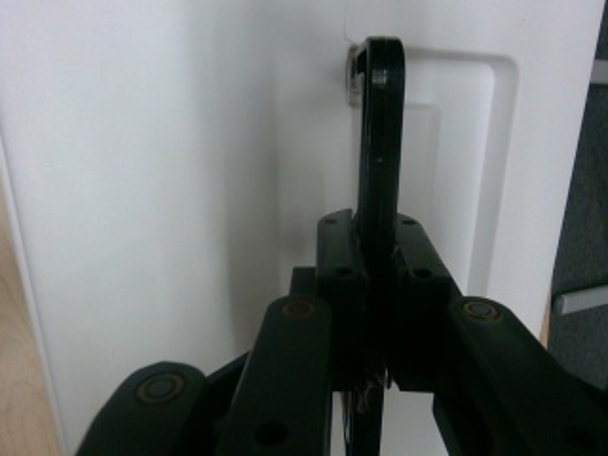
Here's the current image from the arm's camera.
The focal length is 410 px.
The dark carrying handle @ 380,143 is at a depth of 8.2 cm.
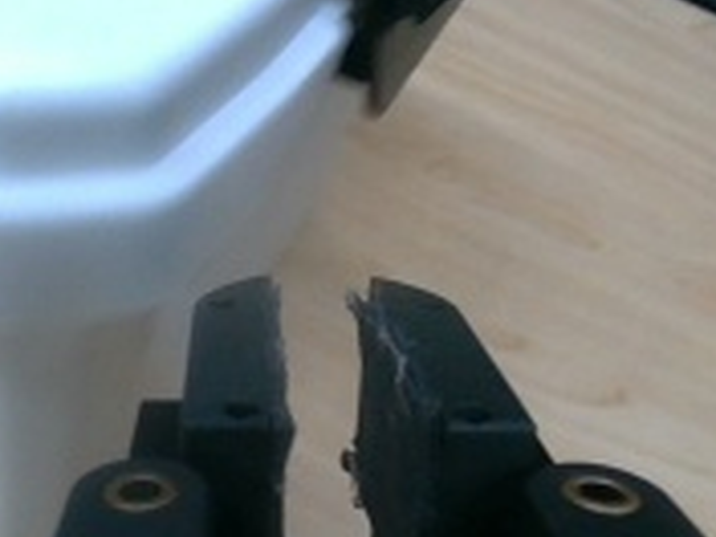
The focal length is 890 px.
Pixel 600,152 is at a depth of 35.3 cm.
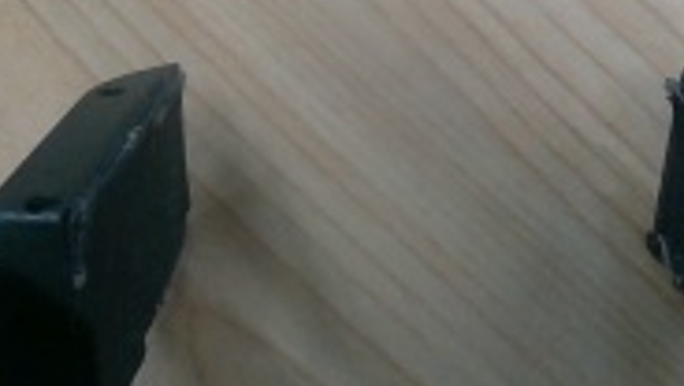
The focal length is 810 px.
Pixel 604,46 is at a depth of 11.8 cm.
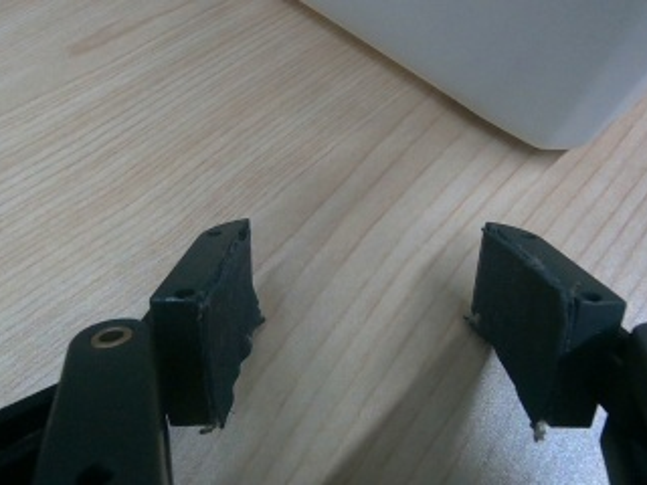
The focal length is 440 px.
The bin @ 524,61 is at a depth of 10.6 cm.
